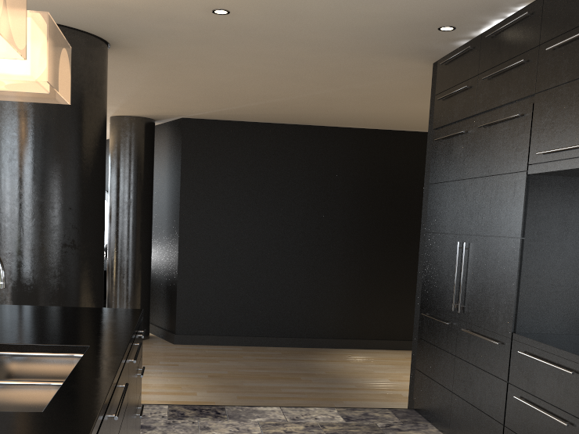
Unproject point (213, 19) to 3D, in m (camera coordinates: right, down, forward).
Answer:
(-0.45, -1.17, 4.28)

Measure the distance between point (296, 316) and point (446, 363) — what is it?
4199 mm

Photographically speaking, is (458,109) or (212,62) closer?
(458,109)

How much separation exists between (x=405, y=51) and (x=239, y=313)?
175 inches

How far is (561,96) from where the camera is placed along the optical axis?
3398 mm

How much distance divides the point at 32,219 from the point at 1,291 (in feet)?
1.67

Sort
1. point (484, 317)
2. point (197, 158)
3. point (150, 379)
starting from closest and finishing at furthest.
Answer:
1. point (484, 317)
2. point (150, 379)
3. point (197, 158)

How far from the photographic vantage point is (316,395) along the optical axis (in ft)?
20.3

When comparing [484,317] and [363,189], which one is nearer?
[484,317]

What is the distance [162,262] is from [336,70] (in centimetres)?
414

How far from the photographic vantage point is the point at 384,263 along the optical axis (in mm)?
8728

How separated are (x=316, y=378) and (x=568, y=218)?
3.73m

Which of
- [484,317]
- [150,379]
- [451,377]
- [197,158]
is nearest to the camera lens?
[484,317]

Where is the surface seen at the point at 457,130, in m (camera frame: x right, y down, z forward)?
(1.07, -0.54, 4.61)

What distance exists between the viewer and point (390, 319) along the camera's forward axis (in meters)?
8.74

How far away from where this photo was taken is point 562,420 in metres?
3.11

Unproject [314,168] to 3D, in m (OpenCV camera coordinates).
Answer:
(0.30, -0.58, 8.59)

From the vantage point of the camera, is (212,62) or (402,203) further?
(402,203)

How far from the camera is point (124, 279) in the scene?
8359 millimetres

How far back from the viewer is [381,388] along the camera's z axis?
660 cm

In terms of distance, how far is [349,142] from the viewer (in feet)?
28.4

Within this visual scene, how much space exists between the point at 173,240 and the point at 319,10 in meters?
4.92

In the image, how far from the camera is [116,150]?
8.40 metres
